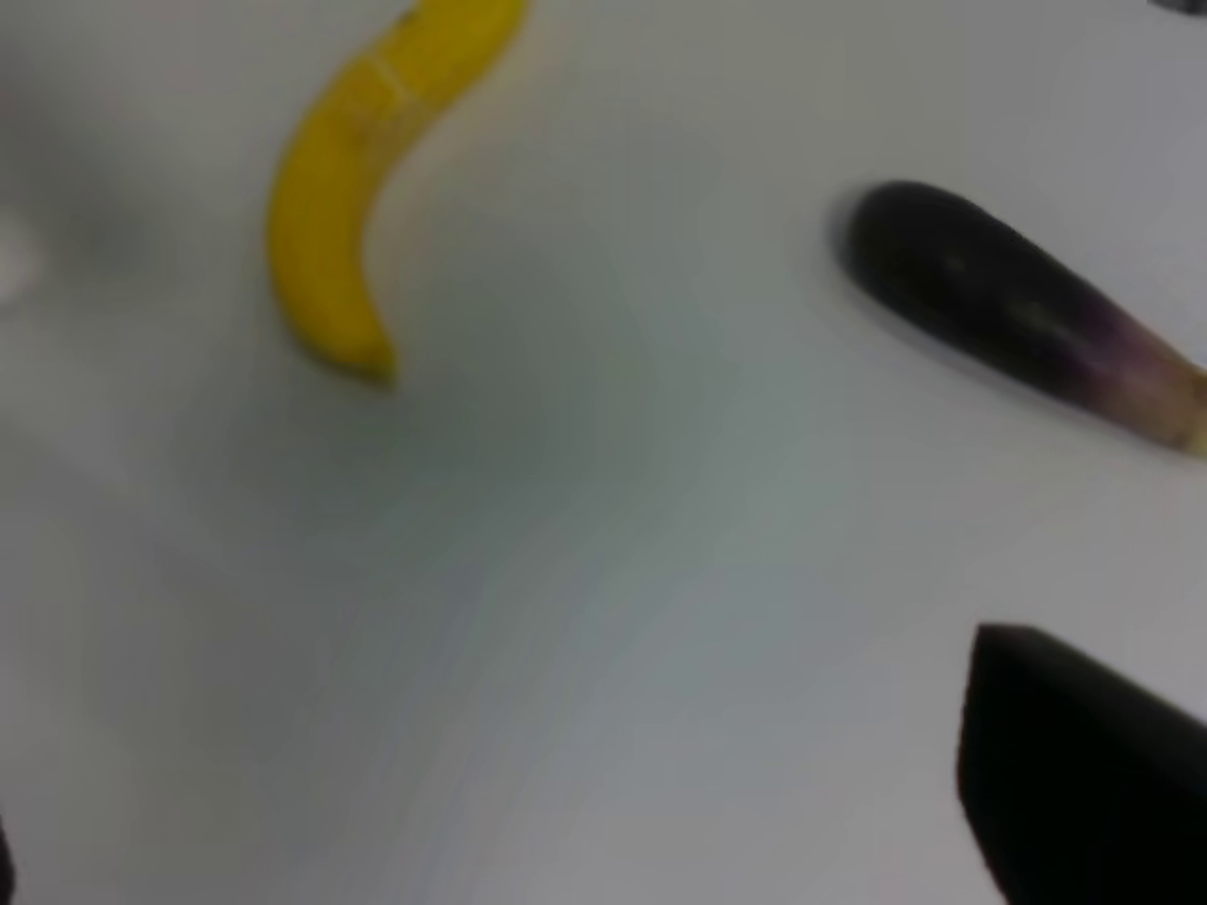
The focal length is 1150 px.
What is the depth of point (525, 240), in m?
0.45
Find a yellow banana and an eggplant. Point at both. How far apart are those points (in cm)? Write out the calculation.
Yellow banana: pixel (404, 80), depth ≈ 43.2 cm
Eggplant: pixel (945, 264), depth ≈ 40.8 cm
Difference across the image ≈ 20.7 cm
Depth difference = 43.2 − 40.8 = 2.4 cm
Straight-line distance = √(difference across the image² + depth difference²) = √(20.7² + 2.4²) = 20.8 cm
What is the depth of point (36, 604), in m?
0.41
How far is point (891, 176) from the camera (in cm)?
46.1
